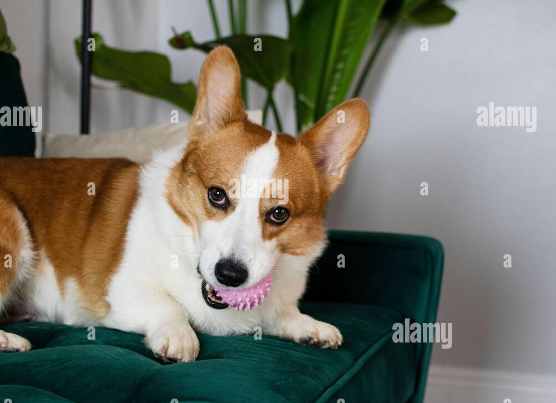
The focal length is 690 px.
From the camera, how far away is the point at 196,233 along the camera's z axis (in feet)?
5.21

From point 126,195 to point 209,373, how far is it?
0.72 metres

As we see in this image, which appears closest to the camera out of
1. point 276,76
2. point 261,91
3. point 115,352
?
point 115,352

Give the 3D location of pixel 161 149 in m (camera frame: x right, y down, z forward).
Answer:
(-0.36, -0.16, 2.16)

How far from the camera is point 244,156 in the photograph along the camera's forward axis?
156cm

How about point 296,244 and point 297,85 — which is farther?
point 297,85

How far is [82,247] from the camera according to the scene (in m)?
1.74

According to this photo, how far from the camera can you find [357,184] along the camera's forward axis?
10.6 ft

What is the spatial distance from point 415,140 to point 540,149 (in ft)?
1.72

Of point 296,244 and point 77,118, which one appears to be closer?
point 296,244

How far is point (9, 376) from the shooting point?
3.83 ft

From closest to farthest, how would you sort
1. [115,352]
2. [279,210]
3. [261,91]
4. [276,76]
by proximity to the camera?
[115,352], [279,210], [276,76], [261,91]

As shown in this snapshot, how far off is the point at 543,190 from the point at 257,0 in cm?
157

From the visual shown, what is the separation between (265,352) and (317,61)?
5.47 ft

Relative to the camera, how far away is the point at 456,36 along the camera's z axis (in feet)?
10.0

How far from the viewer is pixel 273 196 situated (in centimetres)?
153

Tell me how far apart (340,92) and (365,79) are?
1.01ft

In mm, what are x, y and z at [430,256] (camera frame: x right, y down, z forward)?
(468, 169, 2132)

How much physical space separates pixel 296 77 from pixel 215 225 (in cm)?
145

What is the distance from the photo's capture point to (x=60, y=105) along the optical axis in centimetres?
297

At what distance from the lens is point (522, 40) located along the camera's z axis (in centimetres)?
298

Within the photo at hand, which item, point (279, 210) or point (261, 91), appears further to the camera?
point (261, 91)

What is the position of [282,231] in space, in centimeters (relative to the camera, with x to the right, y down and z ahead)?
(1, 7, 159)
